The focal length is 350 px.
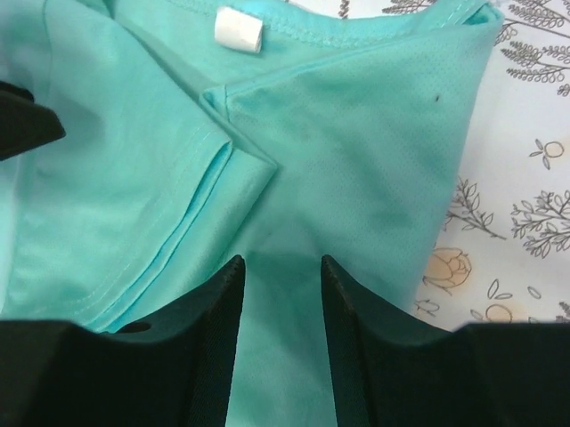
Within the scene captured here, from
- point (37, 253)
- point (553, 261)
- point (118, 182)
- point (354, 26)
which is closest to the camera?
point (553, 261)

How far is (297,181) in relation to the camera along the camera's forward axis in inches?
5.74

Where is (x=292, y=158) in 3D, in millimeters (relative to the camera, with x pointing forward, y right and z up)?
(147, 3, 25)

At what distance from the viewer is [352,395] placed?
78 mm

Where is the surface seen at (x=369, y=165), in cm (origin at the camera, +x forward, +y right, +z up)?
(13.4, 3.2, 2.0)

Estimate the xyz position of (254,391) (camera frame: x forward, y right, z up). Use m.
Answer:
(0.157, -0.014, -0.079)

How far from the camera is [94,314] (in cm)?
17.6

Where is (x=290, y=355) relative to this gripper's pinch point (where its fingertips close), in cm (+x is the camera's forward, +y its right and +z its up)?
(0.4, 0.4, -4.1)

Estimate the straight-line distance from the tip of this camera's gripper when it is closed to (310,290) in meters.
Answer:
0.017

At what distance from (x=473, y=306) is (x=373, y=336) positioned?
3.63 inches

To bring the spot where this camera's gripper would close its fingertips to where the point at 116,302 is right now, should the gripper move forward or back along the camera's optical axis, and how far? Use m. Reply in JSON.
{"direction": "forward", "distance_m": 0.021}

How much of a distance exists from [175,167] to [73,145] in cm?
7.3

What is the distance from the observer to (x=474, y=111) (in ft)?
0.436

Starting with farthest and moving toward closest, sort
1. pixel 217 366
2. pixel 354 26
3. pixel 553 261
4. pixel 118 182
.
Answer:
pixel 118 182
pixel 354 26
pixel 553 261
pixel 217 366

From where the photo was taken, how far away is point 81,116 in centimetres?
18.4

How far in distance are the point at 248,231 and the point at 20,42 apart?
174 mm

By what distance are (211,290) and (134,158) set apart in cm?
9.9

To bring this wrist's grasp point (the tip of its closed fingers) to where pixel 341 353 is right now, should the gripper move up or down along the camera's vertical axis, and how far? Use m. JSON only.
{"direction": "down", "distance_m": 0.017}

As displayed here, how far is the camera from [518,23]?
0.127 meters

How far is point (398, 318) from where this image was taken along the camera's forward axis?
0.081 meters

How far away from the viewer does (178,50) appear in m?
0.176

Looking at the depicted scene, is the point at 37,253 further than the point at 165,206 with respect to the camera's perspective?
Yes

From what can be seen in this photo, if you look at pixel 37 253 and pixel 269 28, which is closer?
pixel 269 28

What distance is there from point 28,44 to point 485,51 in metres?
0.228

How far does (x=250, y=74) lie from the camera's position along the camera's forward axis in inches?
6.34

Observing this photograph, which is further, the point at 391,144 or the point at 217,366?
the point at 391,144

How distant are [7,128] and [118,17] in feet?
0.295
